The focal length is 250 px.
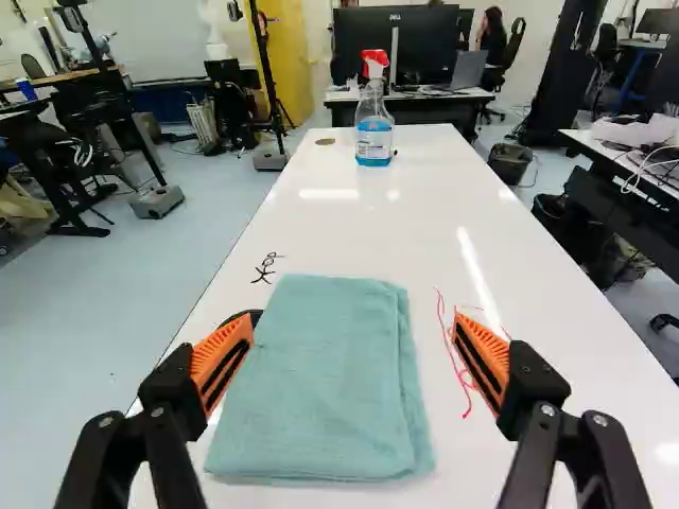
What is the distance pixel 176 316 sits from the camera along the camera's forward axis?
4.333 ft

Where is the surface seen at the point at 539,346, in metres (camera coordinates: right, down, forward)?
(0.218, 0.094, 0.286)

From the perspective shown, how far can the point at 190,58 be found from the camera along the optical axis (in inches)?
133.28

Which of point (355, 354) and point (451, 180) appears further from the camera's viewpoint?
point (451, 180)

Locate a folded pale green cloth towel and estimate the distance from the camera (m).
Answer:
[328,381], 0.268 m

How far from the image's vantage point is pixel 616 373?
0.254m

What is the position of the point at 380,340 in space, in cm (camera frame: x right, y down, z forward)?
(3.7, 9.2, 30.3)

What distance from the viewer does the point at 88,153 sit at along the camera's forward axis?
4.974ft

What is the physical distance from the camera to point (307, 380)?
269 millimetres

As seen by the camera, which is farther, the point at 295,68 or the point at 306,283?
the point at 295,68

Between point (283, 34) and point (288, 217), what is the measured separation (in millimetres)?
4017

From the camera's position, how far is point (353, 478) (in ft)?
0.669

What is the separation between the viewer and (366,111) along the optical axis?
68.3 cm

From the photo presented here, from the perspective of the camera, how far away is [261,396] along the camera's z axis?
0.256 metres

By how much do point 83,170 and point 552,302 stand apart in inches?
107.14

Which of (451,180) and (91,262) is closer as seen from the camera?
(451,180)

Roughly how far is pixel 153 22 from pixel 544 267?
504.3 centimetres

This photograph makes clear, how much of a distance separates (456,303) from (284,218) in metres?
0.376
